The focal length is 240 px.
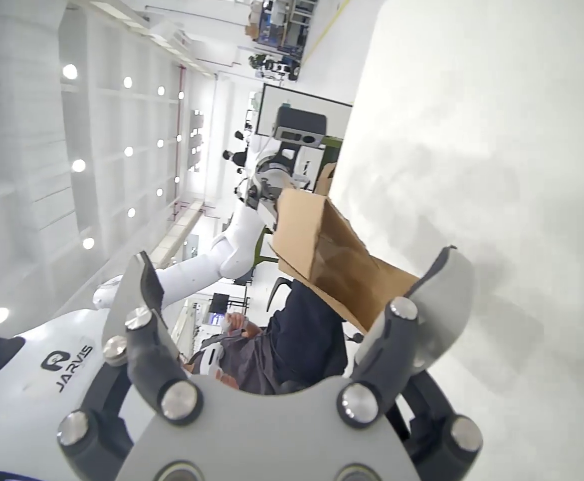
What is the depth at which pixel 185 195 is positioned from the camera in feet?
23.039

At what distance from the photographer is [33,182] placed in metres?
3.305

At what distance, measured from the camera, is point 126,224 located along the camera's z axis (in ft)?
17.847

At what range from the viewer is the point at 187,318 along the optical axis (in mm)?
5118

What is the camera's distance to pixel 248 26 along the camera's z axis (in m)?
4.822

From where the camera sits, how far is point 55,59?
3.229 metres

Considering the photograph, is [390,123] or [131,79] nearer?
[390,123]

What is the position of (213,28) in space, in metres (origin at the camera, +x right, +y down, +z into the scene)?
(-1.753, -4.761, 4.903)

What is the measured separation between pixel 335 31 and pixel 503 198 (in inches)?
153.24

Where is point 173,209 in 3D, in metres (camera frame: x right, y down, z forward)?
(-3.566, -0.909, 6.824)

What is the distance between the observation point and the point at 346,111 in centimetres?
167.6

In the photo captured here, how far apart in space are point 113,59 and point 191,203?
376.5cm

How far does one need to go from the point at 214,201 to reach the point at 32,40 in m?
4.785

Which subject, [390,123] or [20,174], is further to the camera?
[20,174]

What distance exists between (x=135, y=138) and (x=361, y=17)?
5.395 m

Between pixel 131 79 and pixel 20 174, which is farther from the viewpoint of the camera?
pixel 131 79

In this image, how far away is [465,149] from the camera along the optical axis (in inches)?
10.53
